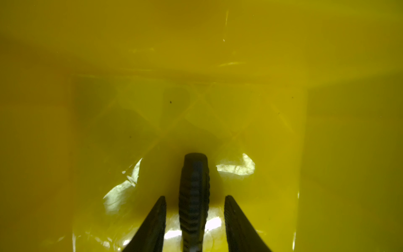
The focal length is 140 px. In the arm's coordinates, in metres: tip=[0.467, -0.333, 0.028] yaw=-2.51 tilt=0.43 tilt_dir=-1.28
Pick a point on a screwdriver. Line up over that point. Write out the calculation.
Screwdriver: pixel (194, 192)
Spot straight below the gripper: (197, 205)
Error right in the picture ≈ -0.004 m
Error up in the picture ≈ 0.015 m
Picture right, in the arm's axes = (cos(yaw), sin(yaw)) = (cos(-2.51), sin(-2.51)) = (-0.807, -0.590)
Picture up, in the arm's axes = (-sin(yaw), cos(yaw)) = (0.590, -0.807)
Move = error right × picture right + error up × picture up = -0.004 × (-0.807, -0.590) + 0.015 × (0.590, -0.807) = (0.012, -0.010) m
New position = tip + move = (0.467, -0.333) + (0.012, -0.010) = (0.479, -0.343) m
Distance to move = √(0.012² + (-0.010)²) = 0.016 m
Lined up already (within 0.02 m)? 0.016 < 0.02, so yes
